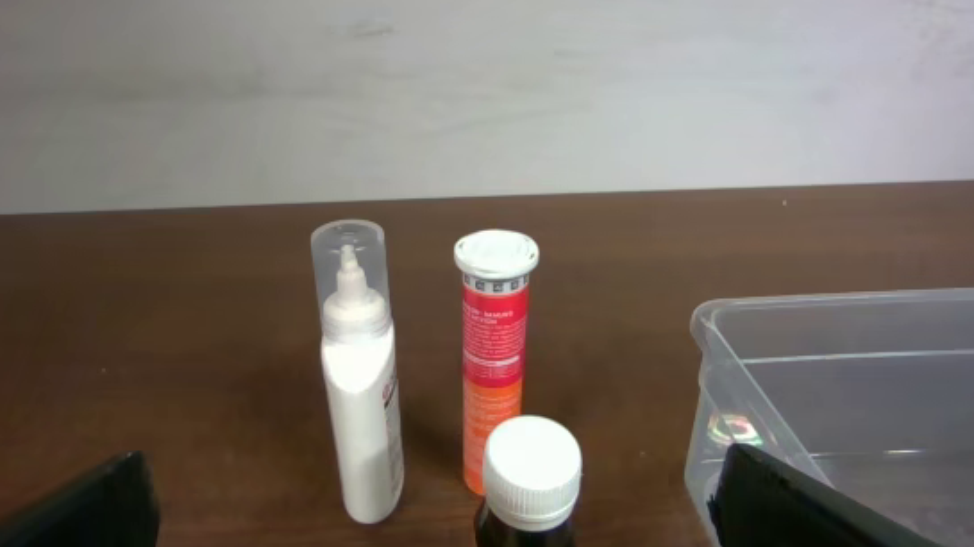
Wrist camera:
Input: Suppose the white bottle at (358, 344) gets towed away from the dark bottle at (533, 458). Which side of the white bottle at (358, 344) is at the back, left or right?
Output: Right.
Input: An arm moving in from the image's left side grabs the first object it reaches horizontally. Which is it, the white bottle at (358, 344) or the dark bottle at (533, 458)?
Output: The white bottle.
